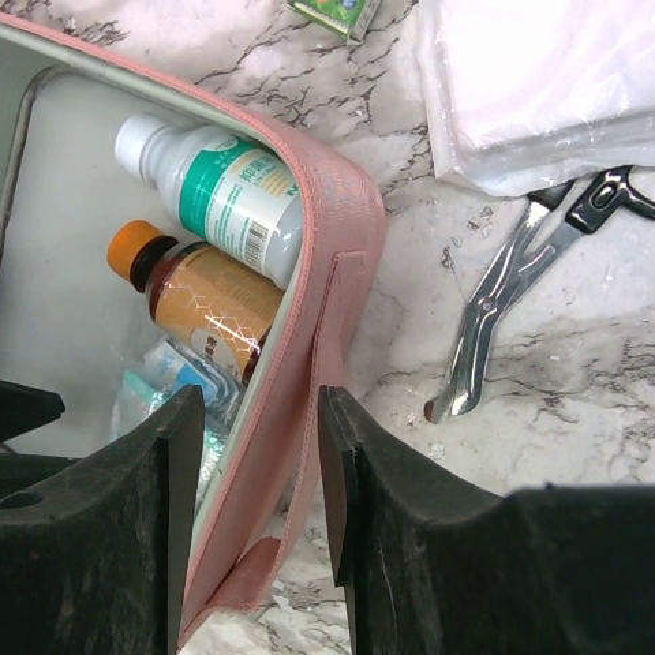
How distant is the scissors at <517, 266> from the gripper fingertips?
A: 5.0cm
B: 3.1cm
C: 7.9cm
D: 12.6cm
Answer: D: 12.6cm
